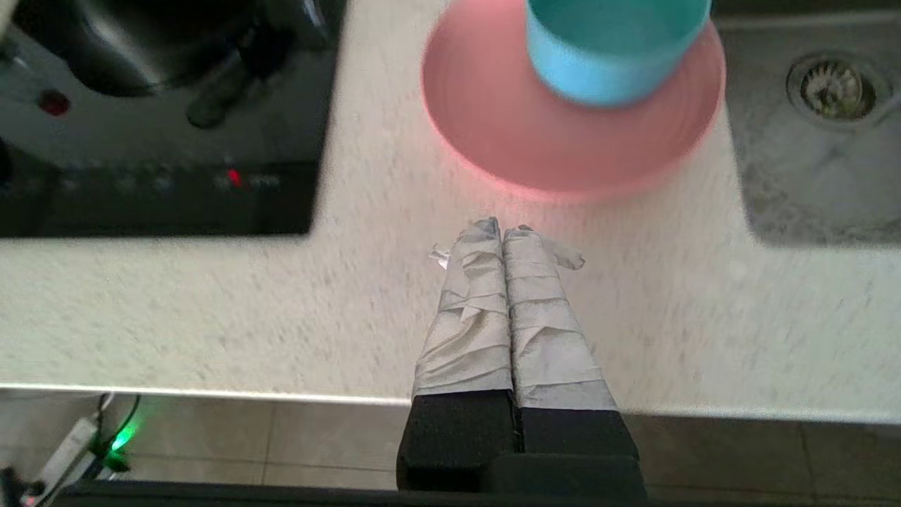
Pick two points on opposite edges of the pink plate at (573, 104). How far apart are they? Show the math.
Real span ~ 18.0 cm
Edges: (422, 87), (713, 121)
Span in the image = sqrt((713 - 422)**2 + (121 - 87)**2) = 293 px
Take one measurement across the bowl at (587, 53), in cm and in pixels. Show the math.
Real span ~ 9.2 cm
Edges: (528, 53), (684, 53)
Span in the image = 684 - 528 = 156 px
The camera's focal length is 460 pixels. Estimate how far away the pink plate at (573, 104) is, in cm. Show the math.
Distance = focal length * real span / span in the image = 460 * 18.0 / 293 = 28.3 cm
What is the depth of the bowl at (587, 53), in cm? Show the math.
Distance = focal length * real span / span in the image = 460 * 9.2 / 156 = 27.1 cm
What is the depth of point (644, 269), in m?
0.28
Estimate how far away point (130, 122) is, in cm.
36.2
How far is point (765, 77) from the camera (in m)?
0.31
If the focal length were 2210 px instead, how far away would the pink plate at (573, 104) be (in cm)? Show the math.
Distance = focal length * real span / span in the image = 2210 * 18.0 / 293 = 135.8 cm
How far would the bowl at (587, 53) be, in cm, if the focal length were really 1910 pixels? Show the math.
Distance = focal length * real span / span in the image = 1910 * 9.2 / 156 = 112.6 cm
